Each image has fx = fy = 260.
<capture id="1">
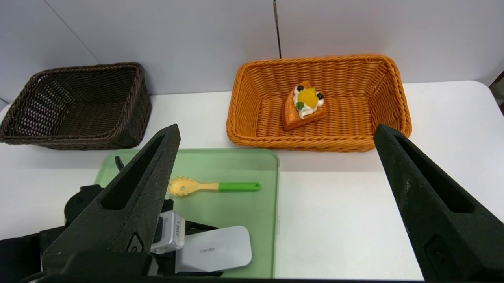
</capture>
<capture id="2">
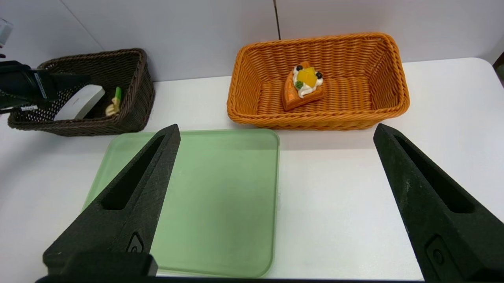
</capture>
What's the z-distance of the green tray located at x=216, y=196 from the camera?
about 46.2 cm
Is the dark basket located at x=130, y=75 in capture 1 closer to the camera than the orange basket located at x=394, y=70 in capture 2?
no
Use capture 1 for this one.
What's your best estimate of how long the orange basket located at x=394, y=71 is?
about 29.9 cm
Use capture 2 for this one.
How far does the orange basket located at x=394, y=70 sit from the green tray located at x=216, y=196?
about 37.6 cm
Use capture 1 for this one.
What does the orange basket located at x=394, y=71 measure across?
about 18.3 cm
